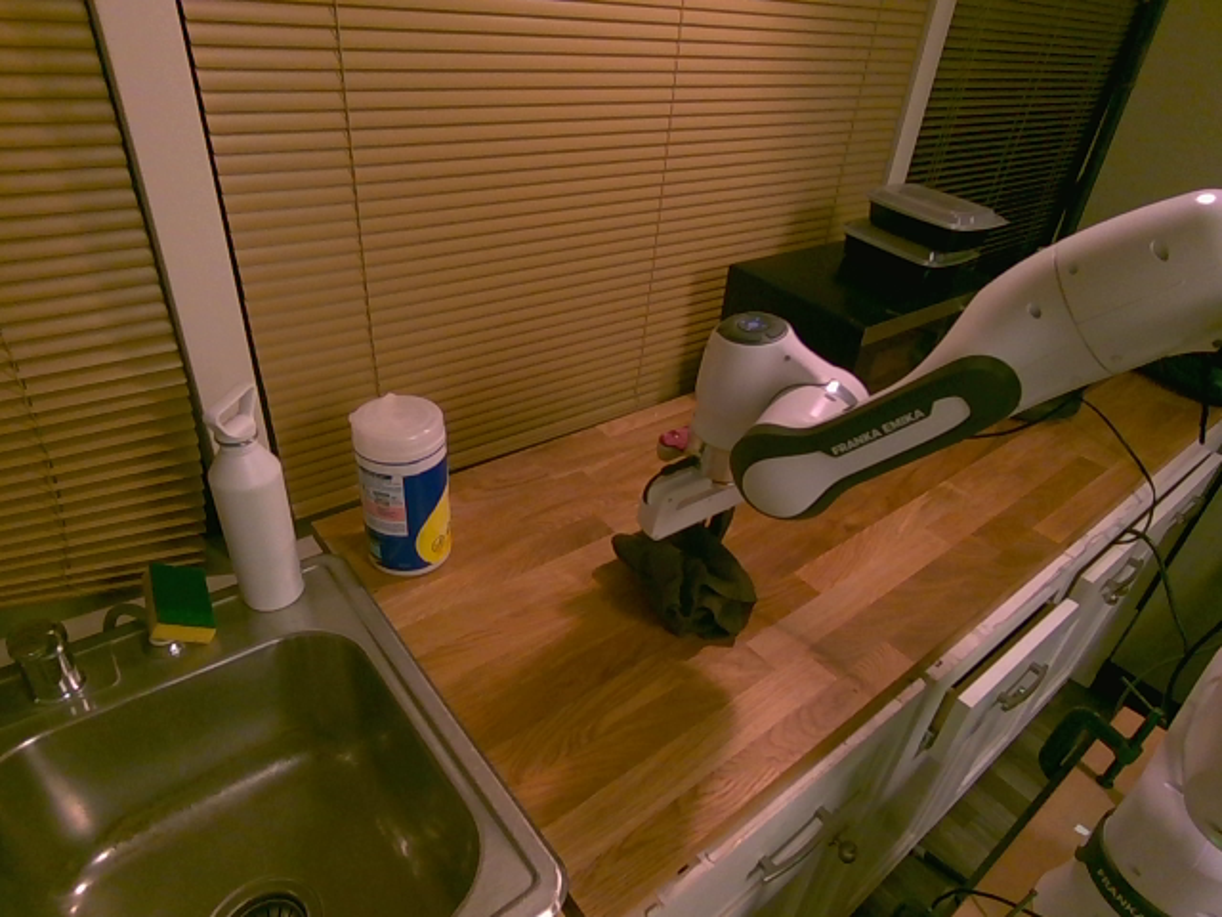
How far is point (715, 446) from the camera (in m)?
0.80
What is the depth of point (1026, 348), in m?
0.56
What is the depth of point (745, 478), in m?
0.69
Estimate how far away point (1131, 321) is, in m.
0.52
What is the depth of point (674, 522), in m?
0.86
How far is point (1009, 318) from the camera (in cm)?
57.0
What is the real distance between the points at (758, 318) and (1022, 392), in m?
0.26
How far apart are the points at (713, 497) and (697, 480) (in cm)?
4.9
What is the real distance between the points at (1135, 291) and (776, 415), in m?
0.29
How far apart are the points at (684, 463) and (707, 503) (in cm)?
7.5
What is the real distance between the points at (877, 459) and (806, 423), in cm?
7.2
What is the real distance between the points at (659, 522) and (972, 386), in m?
0.37
